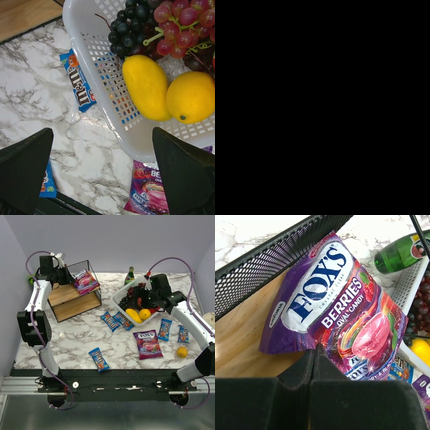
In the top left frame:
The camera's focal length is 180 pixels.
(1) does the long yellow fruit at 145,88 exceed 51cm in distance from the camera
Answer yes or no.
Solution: No
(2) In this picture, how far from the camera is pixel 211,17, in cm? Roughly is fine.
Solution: Maybe 19cm.
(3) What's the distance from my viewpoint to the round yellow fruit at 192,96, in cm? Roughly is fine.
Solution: The depth is 22cm.
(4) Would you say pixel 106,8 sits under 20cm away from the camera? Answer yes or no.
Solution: No
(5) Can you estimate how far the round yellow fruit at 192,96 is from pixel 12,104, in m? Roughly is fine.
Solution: approx 0.43m
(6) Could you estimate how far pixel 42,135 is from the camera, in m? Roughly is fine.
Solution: The depth is 0.13m.
